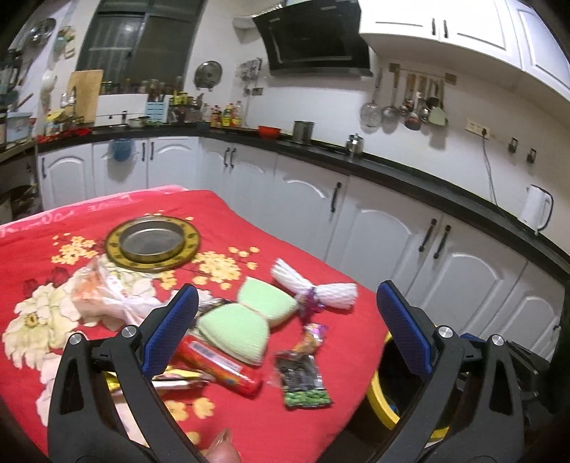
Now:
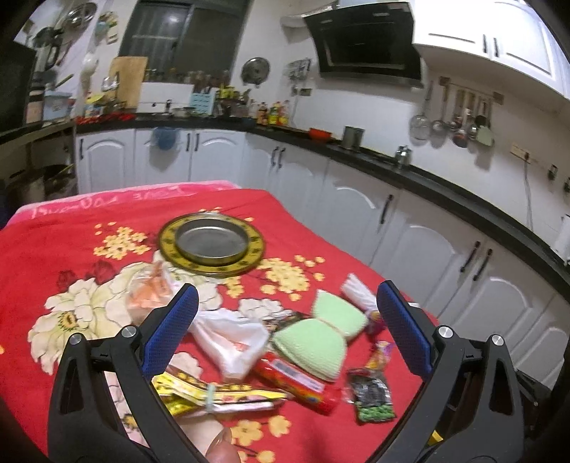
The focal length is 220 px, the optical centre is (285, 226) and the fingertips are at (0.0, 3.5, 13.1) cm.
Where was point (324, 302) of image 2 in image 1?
[250, 288]
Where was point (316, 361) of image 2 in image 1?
[236, 344]
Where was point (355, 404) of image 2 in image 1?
[281, 388]
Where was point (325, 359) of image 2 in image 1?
[245, 341]
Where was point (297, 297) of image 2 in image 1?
[228, 286]
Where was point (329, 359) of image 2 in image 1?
[249, 341]
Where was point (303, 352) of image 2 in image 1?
[223, 335]
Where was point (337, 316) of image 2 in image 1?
[261, 300]
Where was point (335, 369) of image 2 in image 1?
[256, 351]
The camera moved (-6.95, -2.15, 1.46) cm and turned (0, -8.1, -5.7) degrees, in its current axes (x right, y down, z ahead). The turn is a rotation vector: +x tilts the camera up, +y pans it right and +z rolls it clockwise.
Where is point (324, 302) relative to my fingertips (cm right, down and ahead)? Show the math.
Match in image 1: (250, 288)
Lens distortion: too large to triangulate
Depth by eye ≈ 28.5 cm
Right of the camera ≈ 5.4 cm
Down from the camera ≈ 10.3 cm
From the fingertips = (right, down, depth) - fingertips = (5.4, 10.3, 28.5) - (0.0, 3.5, 13.1) = (5.4, 6.8, 15.4) cm
Would the fingertips close on that exact spot? no
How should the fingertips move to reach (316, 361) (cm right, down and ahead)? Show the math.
Match in image 1: (236, 344)
Lens distortion: too large to triangulate
Depth by eye ≈ 20.3 cm
Right of the camera ≈ 3.4 cm
Down from the camera ≈ 14.5 cm
From the fingertips = (right, down, depth) - fingertips = (3.4, 14.5, 20.3) - (0.0, 3.5, 13.1) = (3.4, 11.0, 7.2) cm
Would the fingertips close on that exact spot? no
